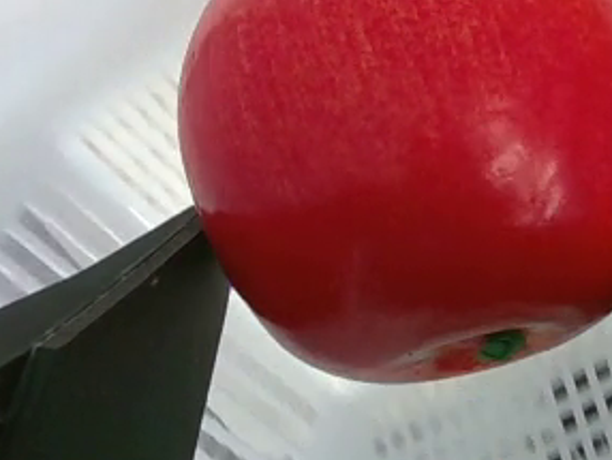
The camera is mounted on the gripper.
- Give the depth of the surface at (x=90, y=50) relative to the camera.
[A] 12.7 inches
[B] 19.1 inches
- A
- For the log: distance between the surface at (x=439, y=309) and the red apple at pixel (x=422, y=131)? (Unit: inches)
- 0.9 inches
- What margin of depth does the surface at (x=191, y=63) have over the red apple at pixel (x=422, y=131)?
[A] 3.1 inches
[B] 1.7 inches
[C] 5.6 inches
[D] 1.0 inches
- D
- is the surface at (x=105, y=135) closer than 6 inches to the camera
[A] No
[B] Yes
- A
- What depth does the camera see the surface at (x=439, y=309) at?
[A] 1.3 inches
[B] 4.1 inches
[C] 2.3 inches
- B
